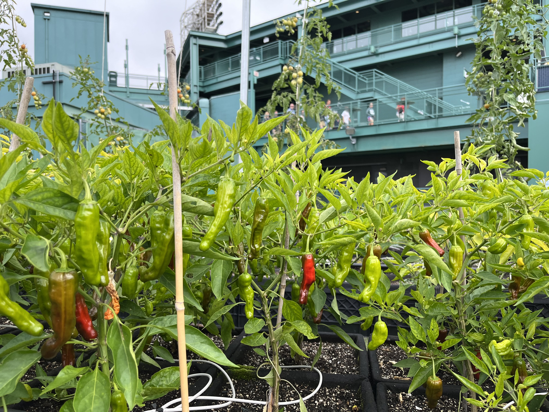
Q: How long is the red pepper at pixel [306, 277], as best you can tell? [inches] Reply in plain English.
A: Roughly 3.2 inches at its longest.
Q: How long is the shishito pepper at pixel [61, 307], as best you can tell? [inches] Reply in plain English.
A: Roughly 4.8 inches at its longest.
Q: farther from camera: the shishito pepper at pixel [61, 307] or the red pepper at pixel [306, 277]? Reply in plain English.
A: The red pepper is the farther one.
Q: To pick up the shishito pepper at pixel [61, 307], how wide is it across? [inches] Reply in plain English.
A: About 1.1 inches across.
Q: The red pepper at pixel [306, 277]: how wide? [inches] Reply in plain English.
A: 0.7 inches, roughly.
